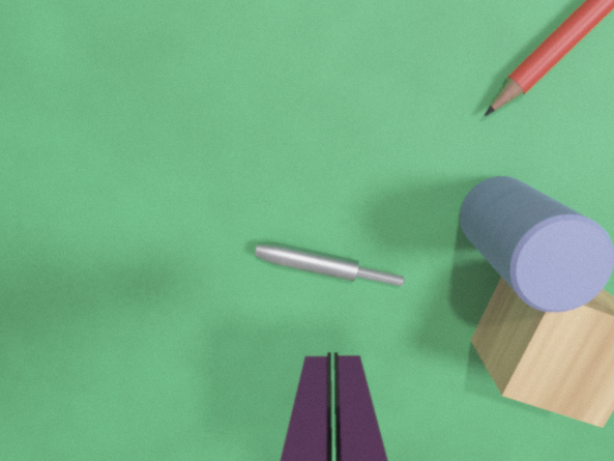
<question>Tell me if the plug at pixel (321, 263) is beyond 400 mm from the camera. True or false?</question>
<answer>false</answer>
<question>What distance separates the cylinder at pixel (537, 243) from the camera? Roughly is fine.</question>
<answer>~136 mm</answer>
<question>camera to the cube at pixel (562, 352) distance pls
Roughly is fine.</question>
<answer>~165 mm</answer>
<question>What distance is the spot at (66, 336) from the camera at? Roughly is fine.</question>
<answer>~207 mm</answer>
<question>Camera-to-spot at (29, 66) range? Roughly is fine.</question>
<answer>~180 mm</answer>
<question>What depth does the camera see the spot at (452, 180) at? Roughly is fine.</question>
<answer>~187 mm</answer>
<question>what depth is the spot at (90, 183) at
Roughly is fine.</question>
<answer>~190 mm</answer>
